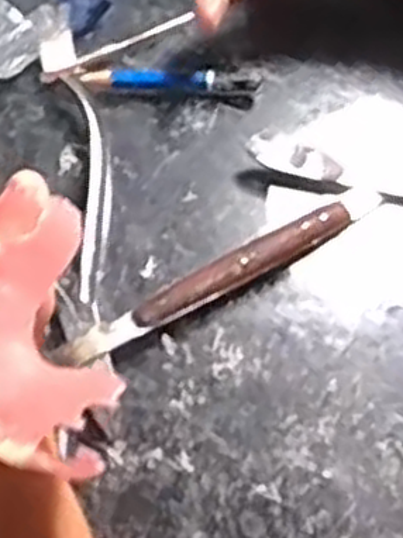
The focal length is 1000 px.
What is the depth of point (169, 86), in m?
0.365
